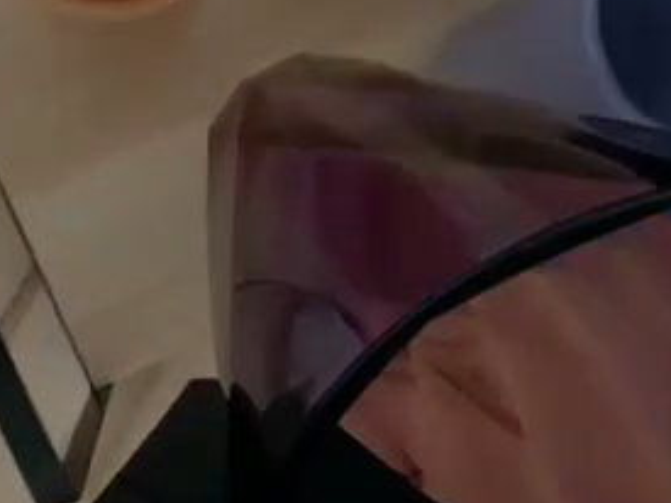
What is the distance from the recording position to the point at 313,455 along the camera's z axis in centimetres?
8.0

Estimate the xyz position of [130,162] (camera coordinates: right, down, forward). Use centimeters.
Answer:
(-8.7, -3.8, 32.8)

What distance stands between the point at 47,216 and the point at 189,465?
269 mm

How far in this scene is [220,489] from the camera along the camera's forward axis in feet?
0.235

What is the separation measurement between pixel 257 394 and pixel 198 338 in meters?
0.251

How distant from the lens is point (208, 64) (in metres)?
0.333

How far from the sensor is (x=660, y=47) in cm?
29.8

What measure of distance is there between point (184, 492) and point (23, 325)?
1.034 ft

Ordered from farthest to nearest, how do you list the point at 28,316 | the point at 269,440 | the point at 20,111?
the point at 28,316, the point at 20,111, the point at 269,440

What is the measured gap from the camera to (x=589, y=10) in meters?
0.231

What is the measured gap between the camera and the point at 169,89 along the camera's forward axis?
330 millimetres

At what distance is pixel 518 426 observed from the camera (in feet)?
0.444

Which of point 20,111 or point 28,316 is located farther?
point 28,316

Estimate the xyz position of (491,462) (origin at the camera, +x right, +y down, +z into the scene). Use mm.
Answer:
(24, 34, 134)

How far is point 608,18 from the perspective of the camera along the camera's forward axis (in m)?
0.314

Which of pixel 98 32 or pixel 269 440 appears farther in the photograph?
pixel 98 32

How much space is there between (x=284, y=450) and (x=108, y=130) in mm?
269

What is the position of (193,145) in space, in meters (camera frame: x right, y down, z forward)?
(-0.061, -0.045, 0.334)

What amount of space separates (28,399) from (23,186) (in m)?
0.152

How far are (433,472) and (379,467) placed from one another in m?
0.058

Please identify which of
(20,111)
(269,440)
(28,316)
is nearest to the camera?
(269,440)

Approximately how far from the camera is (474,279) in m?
0.076
